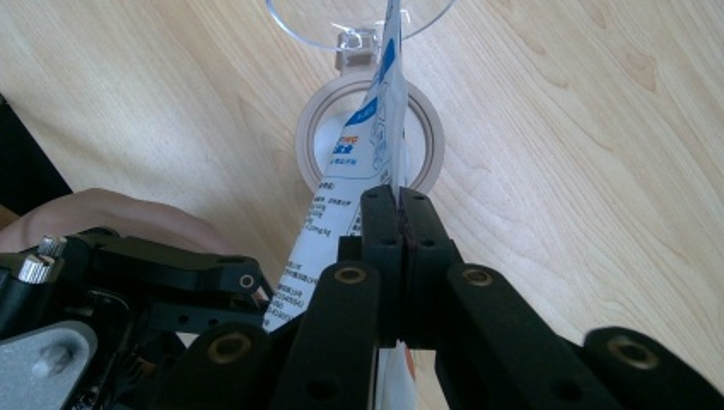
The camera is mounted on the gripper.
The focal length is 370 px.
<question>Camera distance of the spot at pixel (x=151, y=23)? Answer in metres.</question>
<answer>Maybe 0.278 metres.</answer>
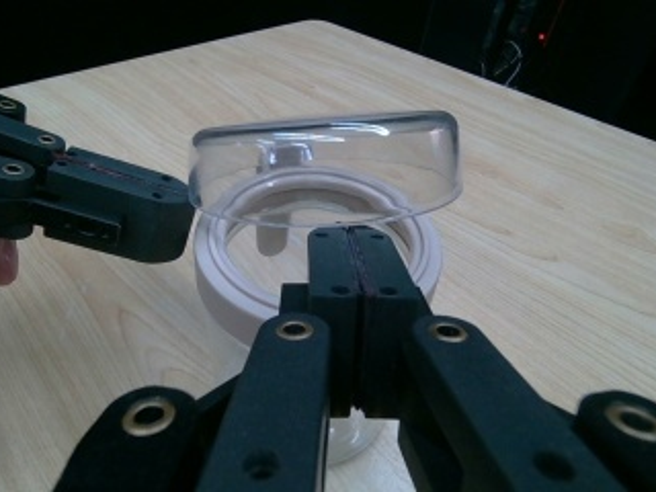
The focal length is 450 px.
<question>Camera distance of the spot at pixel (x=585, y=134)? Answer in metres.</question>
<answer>Maybe 0.422 metres.</answer>
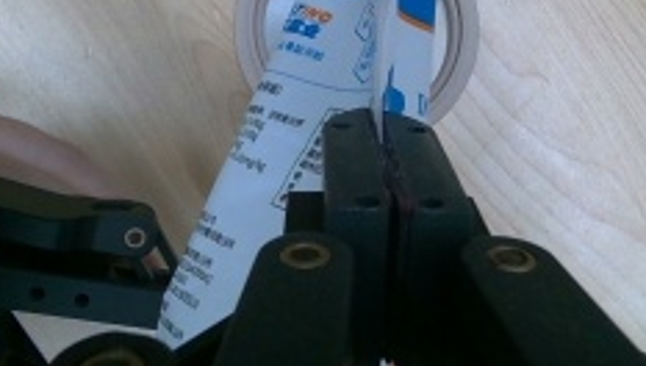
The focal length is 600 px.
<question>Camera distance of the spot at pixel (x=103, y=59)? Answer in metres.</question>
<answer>Maybe 0.275 metres.</answer>
